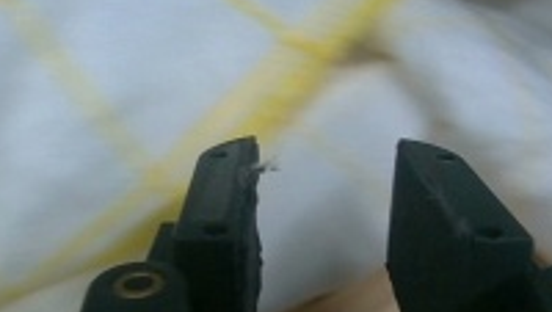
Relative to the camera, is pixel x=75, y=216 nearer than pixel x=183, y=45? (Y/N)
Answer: Y
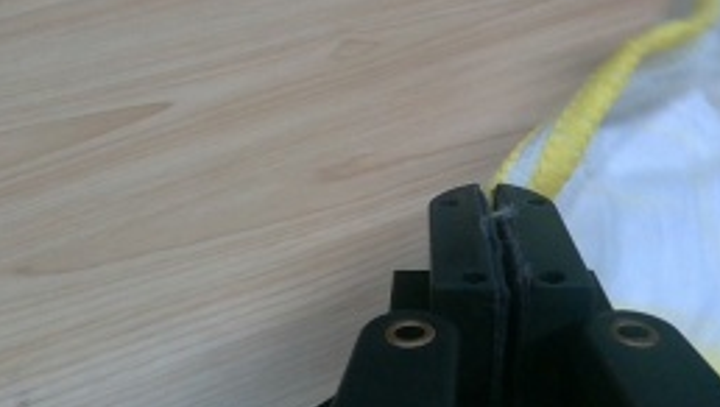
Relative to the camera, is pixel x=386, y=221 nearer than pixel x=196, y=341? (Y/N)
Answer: N
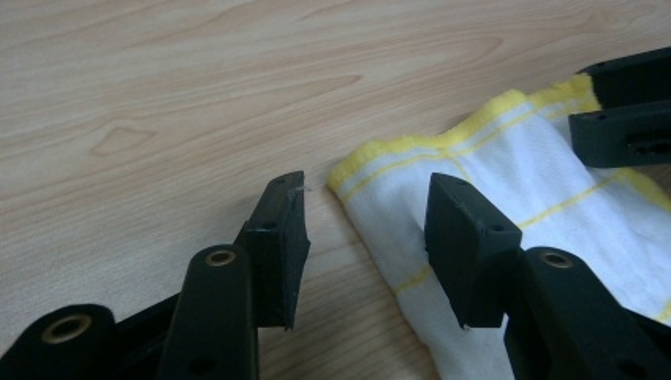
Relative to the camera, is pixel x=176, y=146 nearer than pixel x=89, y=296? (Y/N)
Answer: N
